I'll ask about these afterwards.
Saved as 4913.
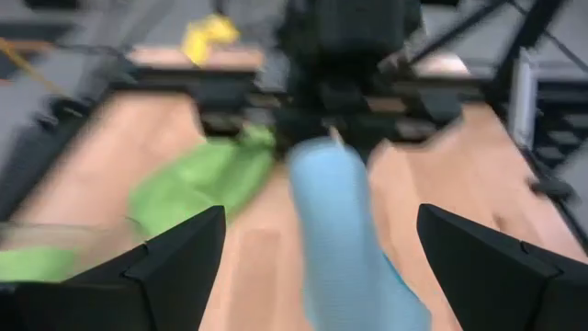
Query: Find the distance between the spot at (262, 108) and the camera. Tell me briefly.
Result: The camera is 0.200 m from the spot at (262, 108).
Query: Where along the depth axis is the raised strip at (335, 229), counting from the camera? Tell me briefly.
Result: Looks like 0.119 m.
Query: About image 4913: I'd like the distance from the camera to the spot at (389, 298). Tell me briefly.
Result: I'd estimate 0.116 m.
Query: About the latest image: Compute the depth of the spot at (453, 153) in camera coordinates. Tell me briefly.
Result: The depth is 0.474 m.
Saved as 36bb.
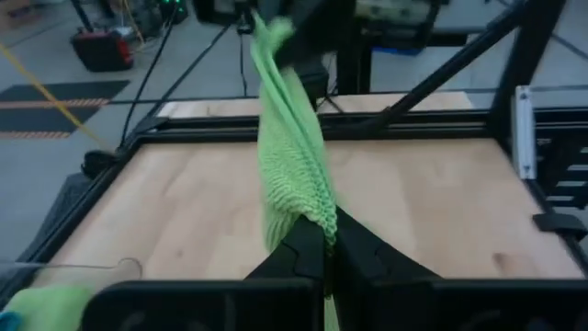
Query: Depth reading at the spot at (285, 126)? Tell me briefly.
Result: It's about 0.123 m away.
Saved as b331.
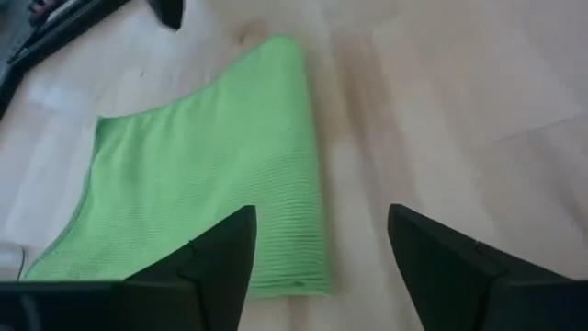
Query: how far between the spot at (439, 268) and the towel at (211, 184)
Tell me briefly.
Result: About 0.146 m, straight-line.
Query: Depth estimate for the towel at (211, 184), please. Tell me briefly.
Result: Around 0.189 m.
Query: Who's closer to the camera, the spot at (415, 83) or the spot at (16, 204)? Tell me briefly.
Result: That's the spot at (415, 83).
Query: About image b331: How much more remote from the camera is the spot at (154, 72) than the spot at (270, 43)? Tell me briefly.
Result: Something like 0.086 m.
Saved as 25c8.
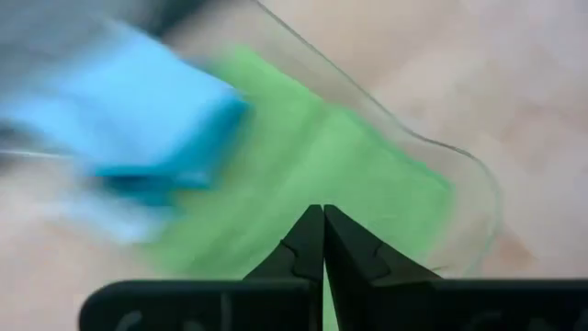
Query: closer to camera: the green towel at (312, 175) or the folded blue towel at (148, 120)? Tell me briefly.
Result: The folded blue towel, I think.
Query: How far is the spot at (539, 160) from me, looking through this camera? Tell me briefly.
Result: The spot at (539, 160) sits about 0.251 m away.
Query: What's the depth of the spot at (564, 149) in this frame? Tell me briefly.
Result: The camera is 0.253 m from the spot at (564, 149).
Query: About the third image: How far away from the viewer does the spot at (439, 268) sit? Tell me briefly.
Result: 0.075 m from the camera.
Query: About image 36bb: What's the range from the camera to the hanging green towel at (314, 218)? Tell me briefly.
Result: Approximately 0.091 m.
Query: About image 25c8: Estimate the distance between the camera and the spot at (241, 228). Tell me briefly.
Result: Approximately 0.197 m.
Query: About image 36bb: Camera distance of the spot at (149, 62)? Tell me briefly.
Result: 3.389 m, roughly.
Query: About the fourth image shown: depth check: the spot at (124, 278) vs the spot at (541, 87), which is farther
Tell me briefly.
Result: Probably the spot at (541, 87).
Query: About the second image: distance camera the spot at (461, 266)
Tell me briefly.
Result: Roughly 0.376 m.
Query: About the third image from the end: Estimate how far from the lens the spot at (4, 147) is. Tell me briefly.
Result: Somewhere near 2.386 m.
